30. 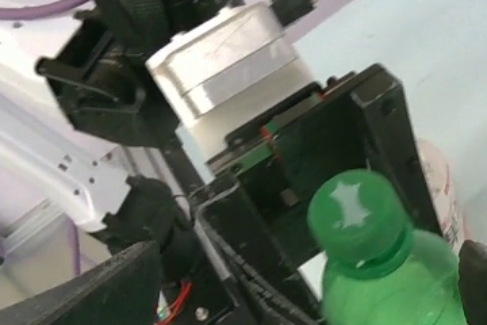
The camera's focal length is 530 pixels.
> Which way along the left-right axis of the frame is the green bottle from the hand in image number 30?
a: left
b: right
b
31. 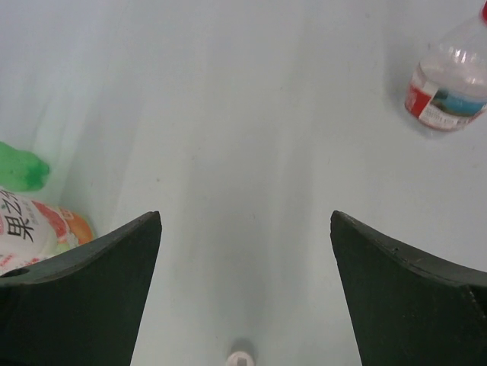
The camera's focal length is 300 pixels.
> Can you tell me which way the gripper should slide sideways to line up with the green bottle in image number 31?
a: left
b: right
a
